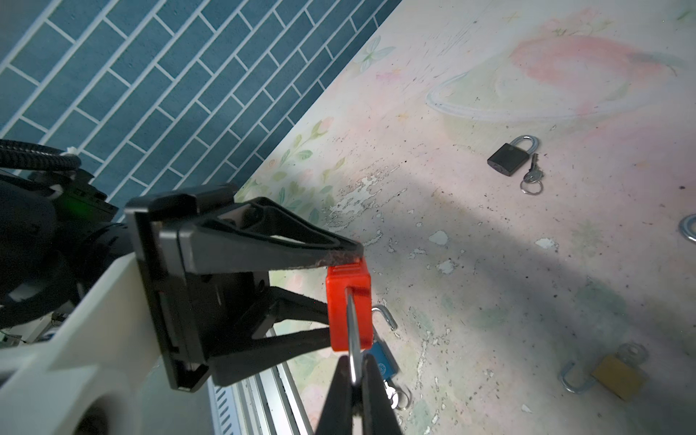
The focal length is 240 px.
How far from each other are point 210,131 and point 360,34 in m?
0.459

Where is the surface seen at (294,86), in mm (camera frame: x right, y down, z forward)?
(-154, -345, 637)

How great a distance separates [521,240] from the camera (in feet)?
0.821

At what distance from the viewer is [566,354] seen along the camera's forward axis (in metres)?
0.198

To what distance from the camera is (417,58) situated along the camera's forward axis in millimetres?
478

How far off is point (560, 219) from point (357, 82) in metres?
0.473

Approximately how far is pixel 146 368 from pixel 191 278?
0.137ft

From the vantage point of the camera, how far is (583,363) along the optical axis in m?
0.191

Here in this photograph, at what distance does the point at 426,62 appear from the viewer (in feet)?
1.498

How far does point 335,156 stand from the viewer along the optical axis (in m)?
0.475

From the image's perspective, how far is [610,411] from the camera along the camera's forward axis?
17.4 cm

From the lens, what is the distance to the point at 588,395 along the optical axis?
0.599 ft

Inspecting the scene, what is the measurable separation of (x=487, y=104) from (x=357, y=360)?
0.380 m

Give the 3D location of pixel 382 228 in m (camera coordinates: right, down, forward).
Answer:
(0.041, 0.002, 0.343)

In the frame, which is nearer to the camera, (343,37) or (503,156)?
(503,156)

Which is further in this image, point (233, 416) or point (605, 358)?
point (233, 416)

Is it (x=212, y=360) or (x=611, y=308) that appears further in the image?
(x=611, y=308)

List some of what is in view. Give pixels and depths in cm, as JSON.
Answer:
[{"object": "brass padlock", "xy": [617, 376], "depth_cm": 17.4}, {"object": "black padlock", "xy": [508, 158], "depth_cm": 28.3}, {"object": "key", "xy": [533, 175], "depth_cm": 26.9}]
